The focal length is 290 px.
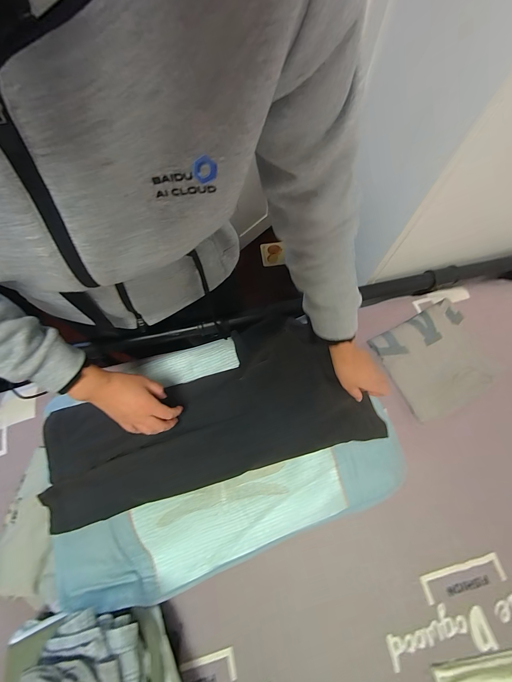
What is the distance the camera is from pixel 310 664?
21.71 inches

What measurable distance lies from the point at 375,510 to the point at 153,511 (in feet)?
1.505

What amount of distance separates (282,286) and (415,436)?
1.056m

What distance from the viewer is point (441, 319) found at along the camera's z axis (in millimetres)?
727

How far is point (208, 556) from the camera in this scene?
1.948 feet

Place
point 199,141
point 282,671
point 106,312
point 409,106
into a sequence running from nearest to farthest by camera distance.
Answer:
point 199,141
point 106,312
point 409,106
point 282,671

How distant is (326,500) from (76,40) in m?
0.717

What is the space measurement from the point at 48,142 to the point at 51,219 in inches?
1.91

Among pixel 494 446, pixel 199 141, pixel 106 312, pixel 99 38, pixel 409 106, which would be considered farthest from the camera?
pixel 494 446

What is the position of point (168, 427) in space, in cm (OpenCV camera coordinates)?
(-16.2, 16.0, 54.1)

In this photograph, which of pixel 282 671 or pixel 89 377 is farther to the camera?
pixel 282 671

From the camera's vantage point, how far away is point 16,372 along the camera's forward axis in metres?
0.372

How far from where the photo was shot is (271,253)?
1591 millimetres

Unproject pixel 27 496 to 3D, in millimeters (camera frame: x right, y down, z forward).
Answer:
(-477, 324, 612)

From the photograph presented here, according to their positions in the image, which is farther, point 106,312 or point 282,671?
point 282,671

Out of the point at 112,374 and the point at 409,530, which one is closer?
the point at 112,374

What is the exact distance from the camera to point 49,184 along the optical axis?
7.14 inches

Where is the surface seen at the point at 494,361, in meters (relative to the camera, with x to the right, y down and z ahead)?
(0.559, 0.047, 0.687)

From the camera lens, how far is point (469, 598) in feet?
1.895

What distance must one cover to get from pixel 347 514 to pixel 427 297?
22.50 inches

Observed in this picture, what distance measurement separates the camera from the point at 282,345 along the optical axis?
1.962ft

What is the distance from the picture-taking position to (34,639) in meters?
0.483
